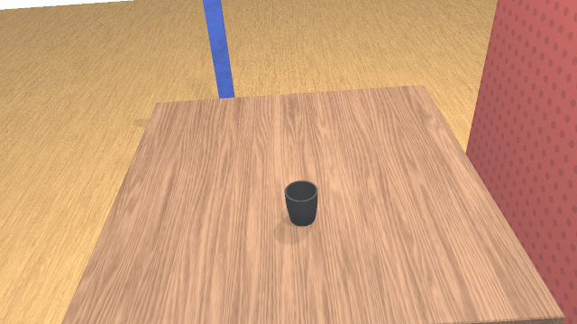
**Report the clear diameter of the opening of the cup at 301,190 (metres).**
0.051

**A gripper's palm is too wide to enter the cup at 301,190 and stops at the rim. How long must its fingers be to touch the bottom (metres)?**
0.057

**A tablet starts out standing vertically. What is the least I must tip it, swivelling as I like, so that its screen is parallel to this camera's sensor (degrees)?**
36

